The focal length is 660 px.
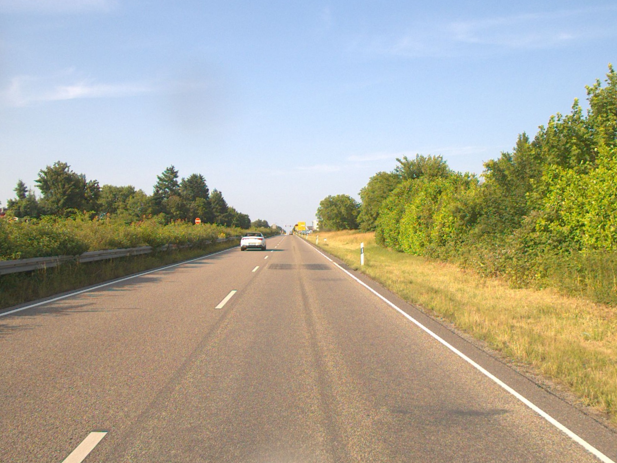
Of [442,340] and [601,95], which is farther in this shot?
[601,95]

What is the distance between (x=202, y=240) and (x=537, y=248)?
91.9 ft

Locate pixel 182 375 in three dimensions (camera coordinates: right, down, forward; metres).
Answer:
(-1.34, 1.46, 7.01)

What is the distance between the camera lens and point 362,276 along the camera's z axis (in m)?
23.0

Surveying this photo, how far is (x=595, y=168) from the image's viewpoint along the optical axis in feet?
70.6

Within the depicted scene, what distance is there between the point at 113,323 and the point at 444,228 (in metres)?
23.2

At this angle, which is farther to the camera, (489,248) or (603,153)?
(489,248)

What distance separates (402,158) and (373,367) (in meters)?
47.1

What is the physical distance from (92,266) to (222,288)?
18.0ft

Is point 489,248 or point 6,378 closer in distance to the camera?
point 6,378

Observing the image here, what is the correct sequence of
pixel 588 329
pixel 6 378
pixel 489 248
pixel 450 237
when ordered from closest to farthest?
pixel 6 378, pixel 588 329, pixel 489 248, pixel 450 237

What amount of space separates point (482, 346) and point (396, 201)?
35.0 m

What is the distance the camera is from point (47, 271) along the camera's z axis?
17.0 metres

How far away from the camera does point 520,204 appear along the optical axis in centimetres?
2630

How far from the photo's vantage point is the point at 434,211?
115ft

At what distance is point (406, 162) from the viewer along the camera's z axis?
2116 inches

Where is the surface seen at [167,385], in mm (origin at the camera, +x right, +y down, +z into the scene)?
(-1409, 1462, 6544)

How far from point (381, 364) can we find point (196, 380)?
7.32ft

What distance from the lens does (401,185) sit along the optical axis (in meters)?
44.4

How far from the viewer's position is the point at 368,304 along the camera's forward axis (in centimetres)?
1414

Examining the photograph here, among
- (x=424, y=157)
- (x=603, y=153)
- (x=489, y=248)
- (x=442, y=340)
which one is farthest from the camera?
(x=424, y=157)

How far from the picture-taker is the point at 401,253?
42.0 meters

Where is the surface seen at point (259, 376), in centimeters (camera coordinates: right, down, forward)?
(-52, 148, 705)
